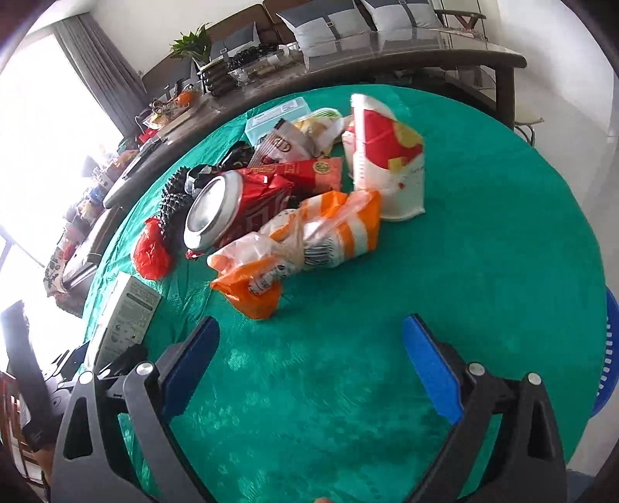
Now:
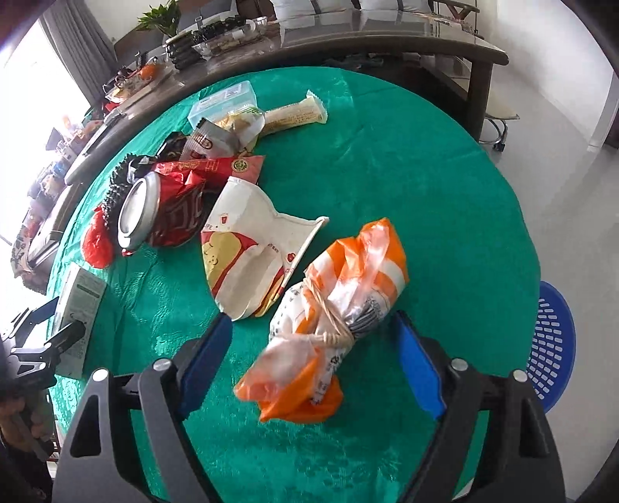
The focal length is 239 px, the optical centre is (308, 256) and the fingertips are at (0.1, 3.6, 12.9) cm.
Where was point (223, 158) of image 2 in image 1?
[302, 161]
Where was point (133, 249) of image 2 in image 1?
[201, 251]
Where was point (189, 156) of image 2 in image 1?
[260, 162]
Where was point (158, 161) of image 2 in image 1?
[223, 170]
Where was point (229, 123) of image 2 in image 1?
[305, 126]
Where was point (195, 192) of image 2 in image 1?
[279, 196]
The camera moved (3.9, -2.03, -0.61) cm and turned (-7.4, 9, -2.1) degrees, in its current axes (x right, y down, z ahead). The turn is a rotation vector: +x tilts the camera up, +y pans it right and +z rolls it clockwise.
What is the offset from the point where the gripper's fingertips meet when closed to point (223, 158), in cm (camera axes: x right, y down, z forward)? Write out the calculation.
In image 1: (302, 161)
Lens distortion: too large to triangulate
Depth ≈ 17.0 cm
Right of the camera ≈ -6.8 cm
Down from the camera ≈ -7.8 cm
From the fingertips = (right, down, depth) - fingertips = (-6.8, -7.8, 17.0) - (0.1, 3.6, 12.9) = (-6.9, -11.4, 4.1) cm
Would the fingertips close on that exact spot? no
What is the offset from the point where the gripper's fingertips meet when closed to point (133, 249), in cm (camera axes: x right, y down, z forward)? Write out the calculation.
In image 1: (201, 251)
Lens distortion: large, but it mostly cancels out here
Without the rotation = (201, 251) rotated by (7.4, -9, 2.1) degrees = (151, 213)
Parallax in y = 213 - 249 = -36 px
Pixels from centre = 213 - 256 = -43 px
Depth = (focal length · move down - pixels from centre · move ahead) / parallax = (239 · (-2.03) - (-43) · (-0.61)) / (-36) = (-485.17 - 26.23) / (-36) = -511.4 / (-36) = 14.2 cm
Right of the camera ≈ -13.0 cm
Down from the camera ≈ -0.5 cm
From the fingertips = (right, down, depth) - fingertips = (-13.0, -0.5, 14.2) - (0.1, 3.6, 12.9) = (-13.1, -4.1, 1.3) cm
Would the fingertips close on that exact spot? no
